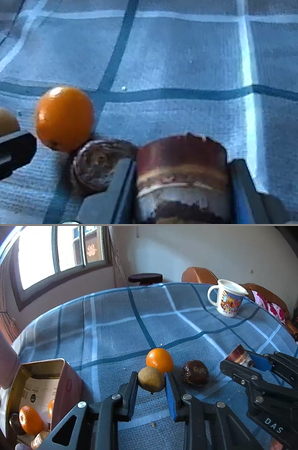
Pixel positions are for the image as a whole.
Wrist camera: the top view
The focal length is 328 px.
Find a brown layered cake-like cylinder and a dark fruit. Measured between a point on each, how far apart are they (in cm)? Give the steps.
Brown layered cake-like cylinder: pixel (180, 186), depth ≈ 9.7 cm
Dark fruit: pixel (98, 163), depth ≈ 15.1 cm
Offset in the image plane ≈ 4.0 cm
Depth offset = 15.1 − 9.7 = 5.4 cm
Distance = √(offset in the image plane² + depth offset²) = √(4.0² + 5.4²) = 6.7 cm
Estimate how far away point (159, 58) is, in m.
0.251
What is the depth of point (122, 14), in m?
0.301
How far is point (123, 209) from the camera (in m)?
0.090
